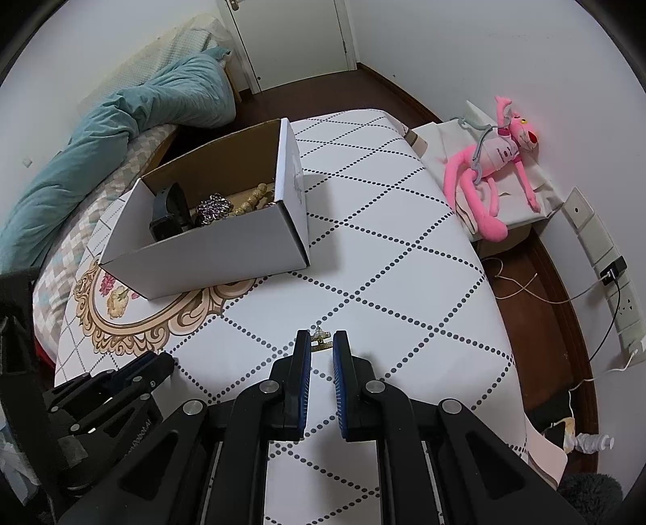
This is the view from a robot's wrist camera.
In this picture, how far from the camera is the surface at 390,92 (meters)? Tell me briefly.
Answer: Approximately 1.250 metres.
Which one is more in the foreground, the surface at 479,337 or the surface at 524,239? Tell me briefly.
Answer: The surface at 479,337, by the look of it.
Distance of the surface at 384,213 from camera < 0.34 metres? Answer yes or no.
Answer: Yes
Let me know the depth of the surface at 213,229. Measure in meters. Tell me briefly.
Answer: Approximately 0.140 metres.
Can you tell how far the surface at 442,264 is from the camera (meters)? Answer in a sentence.
Answer: I'd say 0.170 metres.
distance from the surface at 213,229 to the surface at 479,337 (meters)? Tell me briefly.
Answer: 0.185 metres or so.
Between the surface at 390,92 and the surface at 384,213, how far is it (meters)? Tell me briefly.
Answer: Close to 1.585 metres.
Depth estimate for the surface at 247,106, please. Measure in meters. Answer in a sentence.
Answer: It's about 1.537 metres away.
